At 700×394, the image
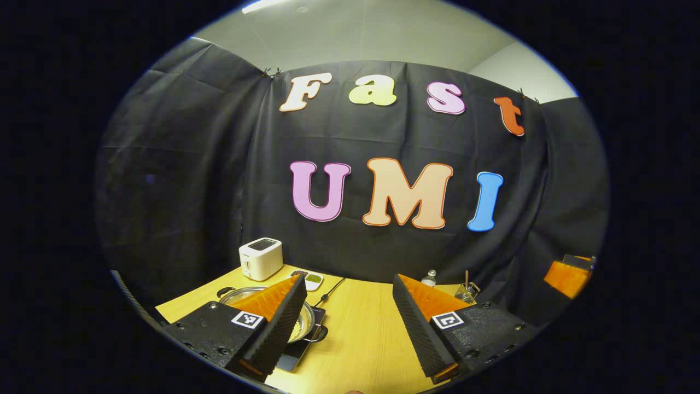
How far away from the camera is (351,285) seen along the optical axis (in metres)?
0.75

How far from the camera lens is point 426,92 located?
64.2cm

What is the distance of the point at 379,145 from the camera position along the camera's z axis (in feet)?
2.34

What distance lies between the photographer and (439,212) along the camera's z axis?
69.3cm

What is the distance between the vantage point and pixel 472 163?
641 mm

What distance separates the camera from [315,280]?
73.3 cm

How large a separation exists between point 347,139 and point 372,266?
2.233ft

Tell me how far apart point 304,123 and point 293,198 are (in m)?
0.43

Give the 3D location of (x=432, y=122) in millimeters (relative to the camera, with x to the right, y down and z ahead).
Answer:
(363, -398, 658)

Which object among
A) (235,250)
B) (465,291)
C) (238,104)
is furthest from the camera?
(235,250)

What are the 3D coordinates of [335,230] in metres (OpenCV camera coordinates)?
(-0.076, 0.161, 0.794)

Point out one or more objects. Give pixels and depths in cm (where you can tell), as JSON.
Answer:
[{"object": "divided dish", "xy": [310, 279], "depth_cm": 73.8}, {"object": "black induction cooktop", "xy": [299, 353]}, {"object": "steel pot", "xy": [308, 318]}, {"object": "wooden table", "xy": [361, 339]}, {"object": "black cable", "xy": [325, 297]}, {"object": "white toaster", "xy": [261, 258], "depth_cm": 60.9}]

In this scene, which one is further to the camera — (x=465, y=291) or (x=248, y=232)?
(x=248, y=232)

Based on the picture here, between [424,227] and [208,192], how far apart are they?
3.277 feet

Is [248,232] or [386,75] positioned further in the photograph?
[248,232]

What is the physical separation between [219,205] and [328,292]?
69.8 centimetres

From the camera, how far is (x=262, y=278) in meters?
0.61

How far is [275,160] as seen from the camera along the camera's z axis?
812 millimetres
